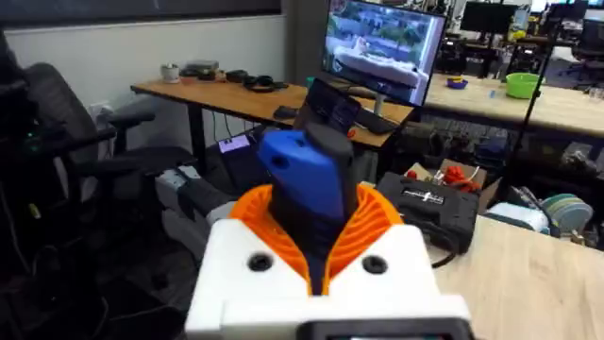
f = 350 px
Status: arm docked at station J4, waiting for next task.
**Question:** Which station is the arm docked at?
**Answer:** The arm is docked at station J4.

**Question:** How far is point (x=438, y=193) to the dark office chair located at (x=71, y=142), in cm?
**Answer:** 112 centimeters.

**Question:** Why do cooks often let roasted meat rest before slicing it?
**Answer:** Resting helps the meat keep more of its juices when it is cut.

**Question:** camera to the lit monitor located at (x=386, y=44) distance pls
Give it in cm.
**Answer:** 152 centimeters.

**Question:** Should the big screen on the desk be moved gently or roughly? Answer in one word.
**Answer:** Gently

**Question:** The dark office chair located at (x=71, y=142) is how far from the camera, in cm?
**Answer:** 112 centimeters.

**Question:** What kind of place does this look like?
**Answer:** It looks like a cluttered office or workshop with desks and equipment.

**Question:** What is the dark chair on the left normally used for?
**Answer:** It is normally used for sitting on, often while working at a desk.

